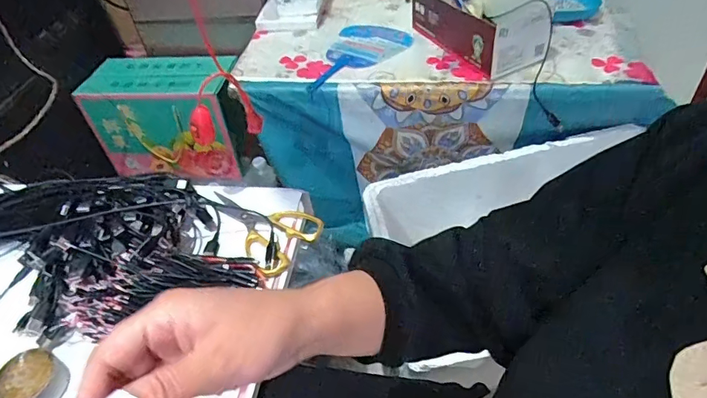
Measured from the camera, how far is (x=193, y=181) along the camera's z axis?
1.13 meters

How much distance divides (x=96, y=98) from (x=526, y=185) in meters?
0.88

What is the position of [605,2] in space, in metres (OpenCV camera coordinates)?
(0.487, -0.379, 0.909)

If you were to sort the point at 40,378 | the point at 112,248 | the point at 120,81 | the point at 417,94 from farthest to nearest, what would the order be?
1. the point at 120,81
2. the point at 417,94
3. the point at 112,248
4. the point at 40,378

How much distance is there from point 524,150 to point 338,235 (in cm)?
42.6

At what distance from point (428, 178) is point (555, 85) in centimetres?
25.7

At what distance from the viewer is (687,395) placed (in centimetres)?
15.6

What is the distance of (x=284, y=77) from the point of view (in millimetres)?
834

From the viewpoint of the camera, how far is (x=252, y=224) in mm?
619

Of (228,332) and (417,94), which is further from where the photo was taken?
(417,94)

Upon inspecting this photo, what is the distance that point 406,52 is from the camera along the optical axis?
0.87m

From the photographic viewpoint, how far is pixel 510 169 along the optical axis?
852 mm

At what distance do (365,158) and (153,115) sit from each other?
464 mm

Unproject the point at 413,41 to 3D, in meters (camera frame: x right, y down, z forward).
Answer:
(0.112, -0.297, 0.888)

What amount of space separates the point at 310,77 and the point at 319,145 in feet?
0.47

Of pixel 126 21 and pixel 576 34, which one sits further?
pixel 126 21

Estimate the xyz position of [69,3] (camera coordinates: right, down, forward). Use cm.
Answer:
(-58.3, -40.1, 96.4)

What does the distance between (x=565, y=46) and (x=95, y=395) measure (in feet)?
2.85

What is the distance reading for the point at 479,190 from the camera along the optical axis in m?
0.88

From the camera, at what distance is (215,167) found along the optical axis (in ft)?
3.57

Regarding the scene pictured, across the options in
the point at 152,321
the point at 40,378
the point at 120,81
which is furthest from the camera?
the point at 120,81

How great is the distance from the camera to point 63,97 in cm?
102.1

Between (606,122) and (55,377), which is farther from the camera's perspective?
(606,122)
